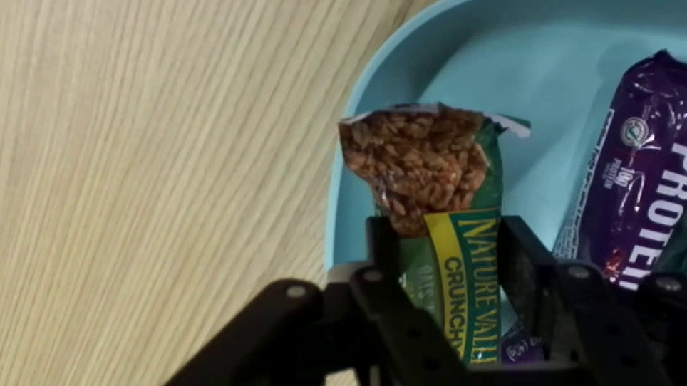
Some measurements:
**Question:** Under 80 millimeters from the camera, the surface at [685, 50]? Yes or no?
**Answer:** no

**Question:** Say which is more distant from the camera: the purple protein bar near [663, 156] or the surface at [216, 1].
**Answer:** the surface at [216, 1]

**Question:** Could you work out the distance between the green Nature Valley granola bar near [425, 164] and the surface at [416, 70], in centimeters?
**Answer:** 6.5 centimeters

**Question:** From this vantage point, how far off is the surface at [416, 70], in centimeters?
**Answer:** 20.2 centimeters

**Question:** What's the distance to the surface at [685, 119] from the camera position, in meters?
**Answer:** 0.163 meters

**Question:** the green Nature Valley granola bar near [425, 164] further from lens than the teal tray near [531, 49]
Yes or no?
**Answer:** no

